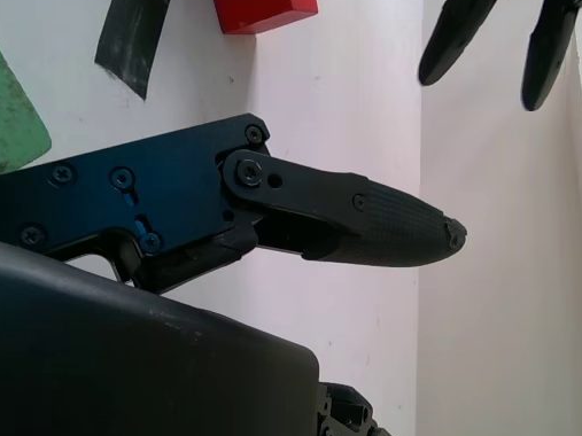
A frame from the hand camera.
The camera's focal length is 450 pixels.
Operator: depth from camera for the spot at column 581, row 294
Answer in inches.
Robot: Estimated at 30.4 inches.
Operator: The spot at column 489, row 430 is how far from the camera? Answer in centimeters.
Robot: The spot at column 489, row 430 sits about 76.3 centimeters away.
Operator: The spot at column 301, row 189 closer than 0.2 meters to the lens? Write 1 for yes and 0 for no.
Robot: 1
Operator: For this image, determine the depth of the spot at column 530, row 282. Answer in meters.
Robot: Its depth is about 0.814 meters.
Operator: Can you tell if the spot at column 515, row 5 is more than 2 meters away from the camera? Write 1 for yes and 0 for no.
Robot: 0
